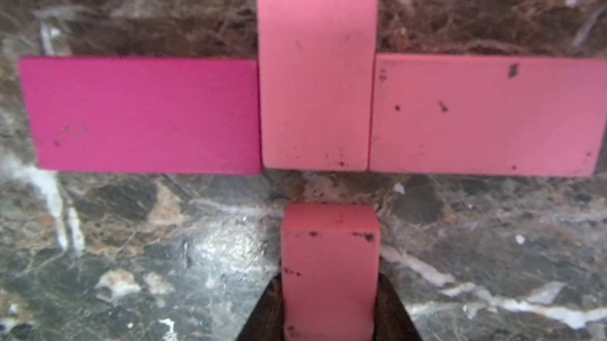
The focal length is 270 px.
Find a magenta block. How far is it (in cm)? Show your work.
Pixel: (143, 115)
Endpoints: (27, 113), (259, 116)
Apparent span = sqrt((259 - 27)**2 + (116 - 113)**2) = 232 px
Actual span ~ 6.0 cm
Depth = focal length * actual span / apparent span = 270 * 6.0 / 232 = 7.0 cm
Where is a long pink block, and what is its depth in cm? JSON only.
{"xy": [318, 31], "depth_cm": 6.4}
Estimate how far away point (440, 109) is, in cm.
6.8
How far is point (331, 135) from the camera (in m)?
0.070
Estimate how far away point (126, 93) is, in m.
0.068
